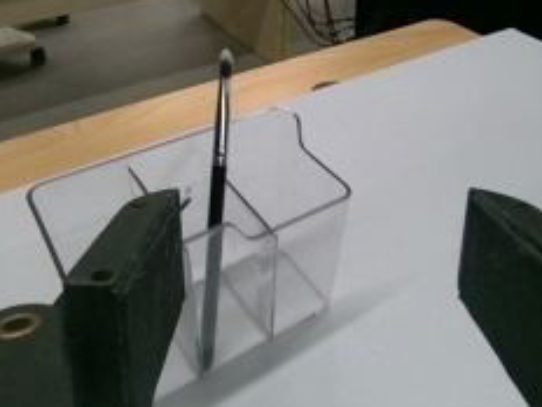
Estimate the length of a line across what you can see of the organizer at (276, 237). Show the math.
Actual size ~ 11.2 cm
Edges: (161, 144), (260, 342)
Size in the image = sqrt((260 - 161)**2 + (342 - 144)**2) = 221 px
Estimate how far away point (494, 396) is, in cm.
25.0
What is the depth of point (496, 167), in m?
0.392
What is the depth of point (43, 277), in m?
0.298
